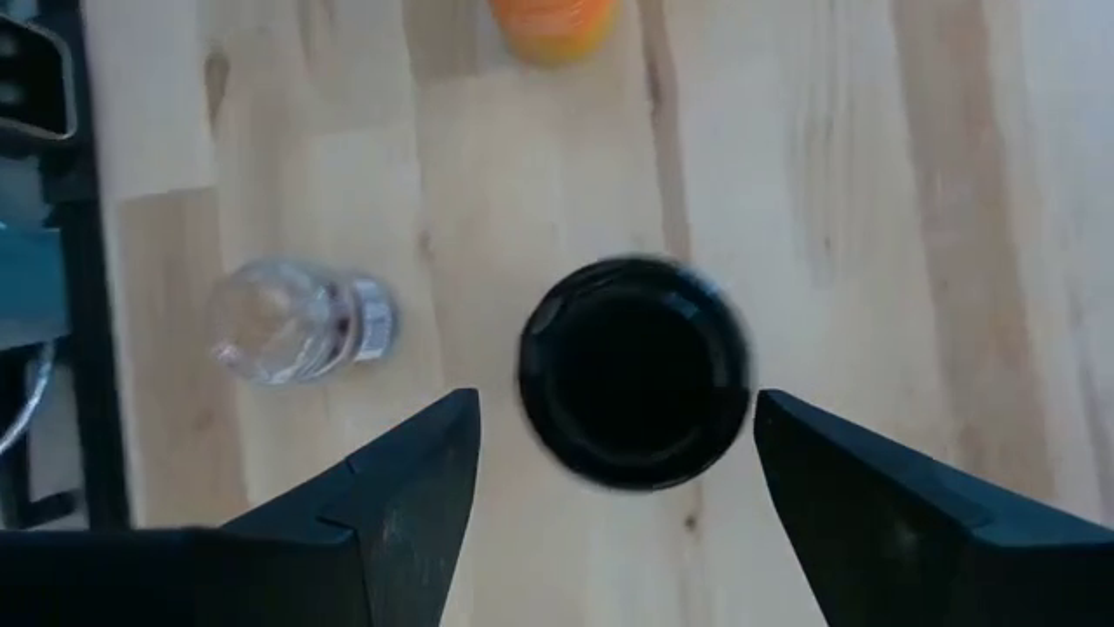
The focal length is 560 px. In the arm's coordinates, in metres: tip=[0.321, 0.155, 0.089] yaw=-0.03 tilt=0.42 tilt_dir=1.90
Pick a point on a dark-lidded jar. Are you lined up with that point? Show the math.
Dark-lidded jar: at (634, 370)
Spot straight below the gripper: (620, 411)
Error right in the picture ≈ 0.003 m
Error up in the picture ≈ 0.009 m
Picture right, in the arm's axes = (cos(yaw), sin(yaw)) = (cos(-0.03), sin(-0.03)) = (1.000, -0.030)
Picture up, in the arm's axes = (-sin(yaw), cos(yaw)) = (0.030, 1.000)
Move = error right * picture right + error up * picture up = 0.003 * (1.000, -0.030) + 0.009 * (0.030, 1.000) = (0.003, 0.009) m
New position = tip + move = (0.321, 0.155) + (0.003, 0.009) = (0.324, 0.164) m
Length of the move = sqrt(0.003^2 + 0.009^2) = 0.009 m
Lined up (within 0.02 m)? 0.009 < 0.02, so yes
